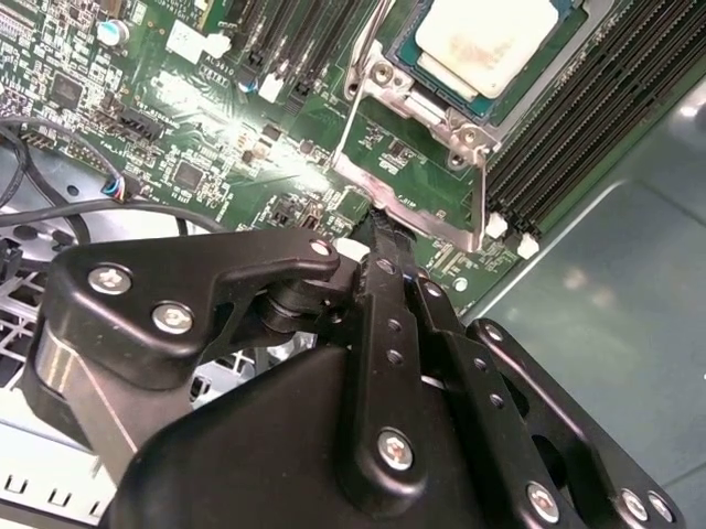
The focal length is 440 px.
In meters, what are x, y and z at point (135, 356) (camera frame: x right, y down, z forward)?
(-0.032, 0.014, 0.064)

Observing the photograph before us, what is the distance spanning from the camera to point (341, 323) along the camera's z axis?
0.105 m

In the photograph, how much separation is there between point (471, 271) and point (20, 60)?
0.734 feet

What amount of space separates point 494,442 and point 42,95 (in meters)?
0.216

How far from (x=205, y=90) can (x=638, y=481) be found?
7.56 inches

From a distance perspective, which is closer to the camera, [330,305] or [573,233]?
[330,305]

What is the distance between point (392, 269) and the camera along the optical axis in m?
0.130

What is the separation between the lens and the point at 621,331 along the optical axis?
0.160 m

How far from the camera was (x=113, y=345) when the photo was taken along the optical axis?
64mm

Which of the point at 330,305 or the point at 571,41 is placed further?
the point at 571,41

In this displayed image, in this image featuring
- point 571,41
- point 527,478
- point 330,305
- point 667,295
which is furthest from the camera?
point 571,41

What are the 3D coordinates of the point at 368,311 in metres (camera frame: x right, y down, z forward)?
(0.004, 0.011, 0.095)

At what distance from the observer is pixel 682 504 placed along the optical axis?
0.115 m

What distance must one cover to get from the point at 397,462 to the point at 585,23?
0.183 m

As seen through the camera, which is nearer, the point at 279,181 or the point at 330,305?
the point at 330,305

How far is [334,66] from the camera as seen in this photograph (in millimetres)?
178

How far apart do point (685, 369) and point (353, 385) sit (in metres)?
0.121

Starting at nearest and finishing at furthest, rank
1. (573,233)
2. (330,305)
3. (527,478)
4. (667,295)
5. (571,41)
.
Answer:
1. (527,478)
2. (330,305)
3. (667,295)
4. (571,41)
5. (573,233)

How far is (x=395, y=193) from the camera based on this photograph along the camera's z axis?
20.8 cm

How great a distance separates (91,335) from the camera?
6.5cm

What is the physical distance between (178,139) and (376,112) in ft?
0.291

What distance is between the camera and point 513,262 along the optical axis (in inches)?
9.02

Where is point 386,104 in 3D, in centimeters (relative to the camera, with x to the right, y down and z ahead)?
(1.5, -6.6, 18.2)
